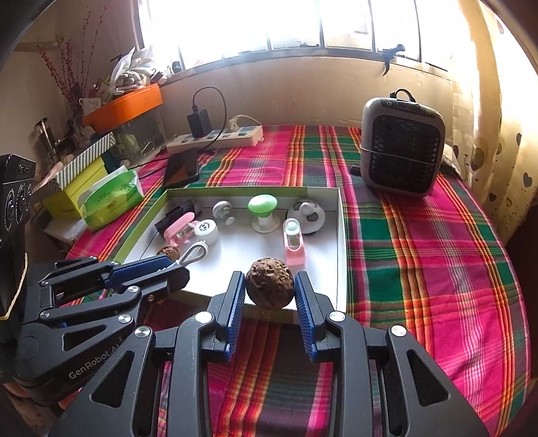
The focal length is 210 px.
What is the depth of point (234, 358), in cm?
14.3
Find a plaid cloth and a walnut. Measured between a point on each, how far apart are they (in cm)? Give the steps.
Plaid cloth: pixel (430, 267), depth ≈ 16.8 cm
Walnut: pixel (269, 279), depth ≈ 10.8 cm
Difference in the image plane ≈ 17.5 cm
Depth difference = 16.8 - 10.8 = 6.0 cm
Distance = √(difference in the image plane² + depth difference²) = √(17.5² + 6.0²) = 18.5 cm
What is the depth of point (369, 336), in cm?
6.8
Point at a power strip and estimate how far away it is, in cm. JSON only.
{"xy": [247, 137], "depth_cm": 41.8}
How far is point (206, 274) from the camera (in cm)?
20.7
